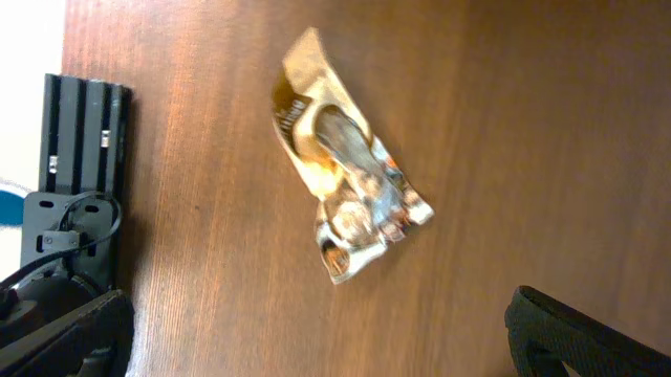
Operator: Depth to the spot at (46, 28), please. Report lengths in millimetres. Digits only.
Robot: 302
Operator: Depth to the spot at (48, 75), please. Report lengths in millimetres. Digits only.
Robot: 287
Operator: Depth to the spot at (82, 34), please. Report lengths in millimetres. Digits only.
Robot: 307
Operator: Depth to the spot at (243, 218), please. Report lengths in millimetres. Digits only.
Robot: 349
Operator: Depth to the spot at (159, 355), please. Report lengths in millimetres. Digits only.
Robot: 85
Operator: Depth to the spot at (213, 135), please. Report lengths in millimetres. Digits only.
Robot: 336
